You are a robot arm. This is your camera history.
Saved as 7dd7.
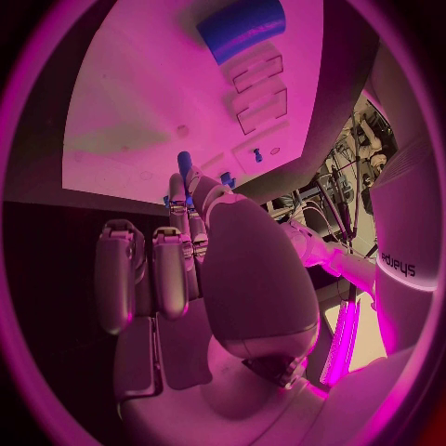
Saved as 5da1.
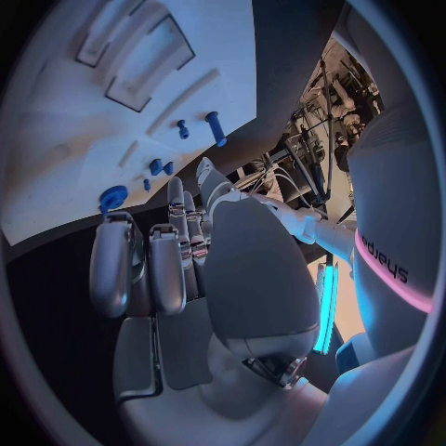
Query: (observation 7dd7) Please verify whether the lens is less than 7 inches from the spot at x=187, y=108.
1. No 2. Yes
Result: 2
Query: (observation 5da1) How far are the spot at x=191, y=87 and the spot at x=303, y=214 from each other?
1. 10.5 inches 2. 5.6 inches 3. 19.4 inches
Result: 3
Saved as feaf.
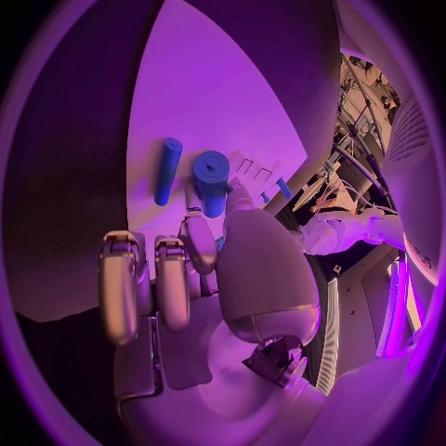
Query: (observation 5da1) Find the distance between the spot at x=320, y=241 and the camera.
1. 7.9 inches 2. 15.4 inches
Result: 2
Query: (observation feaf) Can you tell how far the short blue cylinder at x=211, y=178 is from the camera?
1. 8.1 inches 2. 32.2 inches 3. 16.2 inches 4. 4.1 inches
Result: 4
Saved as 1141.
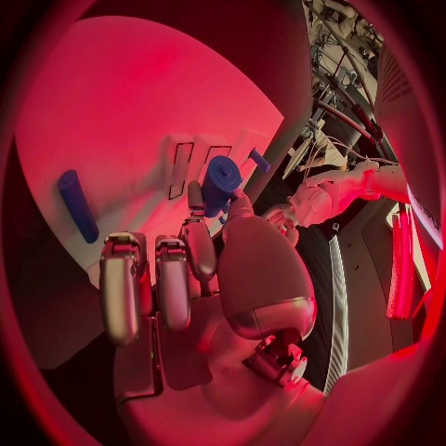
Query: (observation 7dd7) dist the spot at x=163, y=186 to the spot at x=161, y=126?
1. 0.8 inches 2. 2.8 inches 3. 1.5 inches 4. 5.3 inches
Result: 4
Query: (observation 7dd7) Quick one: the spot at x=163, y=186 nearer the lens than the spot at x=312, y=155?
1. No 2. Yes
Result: 2
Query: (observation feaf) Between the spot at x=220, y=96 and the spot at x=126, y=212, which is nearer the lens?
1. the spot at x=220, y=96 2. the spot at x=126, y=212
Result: 1
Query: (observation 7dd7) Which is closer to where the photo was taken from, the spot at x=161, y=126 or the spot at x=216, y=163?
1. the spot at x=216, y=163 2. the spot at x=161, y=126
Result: 2
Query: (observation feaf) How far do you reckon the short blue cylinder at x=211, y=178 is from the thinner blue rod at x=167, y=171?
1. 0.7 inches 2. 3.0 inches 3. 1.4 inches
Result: 3
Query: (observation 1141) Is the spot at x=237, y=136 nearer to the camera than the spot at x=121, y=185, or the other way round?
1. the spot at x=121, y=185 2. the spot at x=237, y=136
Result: 1
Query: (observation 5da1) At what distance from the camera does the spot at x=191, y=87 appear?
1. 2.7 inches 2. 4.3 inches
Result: 2
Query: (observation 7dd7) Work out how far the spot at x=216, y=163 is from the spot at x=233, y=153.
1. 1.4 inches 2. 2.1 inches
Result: 1
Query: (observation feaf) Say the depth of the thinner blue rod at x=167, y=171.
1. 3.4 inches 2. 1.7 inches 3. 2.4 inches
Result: 1
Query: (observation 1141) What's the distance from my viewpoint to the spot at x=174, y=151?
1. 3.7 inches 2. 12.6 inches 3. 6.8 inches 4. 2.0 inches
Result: 1
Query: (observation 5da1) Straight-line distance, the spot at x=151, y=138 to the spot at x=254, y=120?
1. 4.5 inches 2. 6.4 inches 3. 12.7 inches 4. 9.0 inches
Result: 4
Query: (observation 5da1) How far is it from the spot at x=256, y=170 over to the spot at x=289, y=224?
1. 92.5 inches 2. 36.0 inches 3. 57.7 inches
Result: 3
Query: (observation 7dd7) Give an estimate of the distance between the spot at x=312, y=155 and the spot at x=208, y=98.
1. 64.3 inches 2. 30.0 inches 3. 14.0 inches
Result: 3
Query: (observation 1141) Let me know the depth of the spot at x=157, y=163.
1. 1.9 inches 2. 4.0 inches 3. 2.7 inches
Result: 2
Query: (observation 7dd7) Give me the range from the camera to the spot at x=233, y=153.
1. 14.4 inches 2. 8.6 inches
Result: 2
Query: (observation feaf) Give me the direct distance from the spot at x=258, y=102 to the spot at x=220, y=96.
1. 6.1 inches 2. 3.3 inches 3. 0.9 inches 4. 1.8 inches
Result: 4
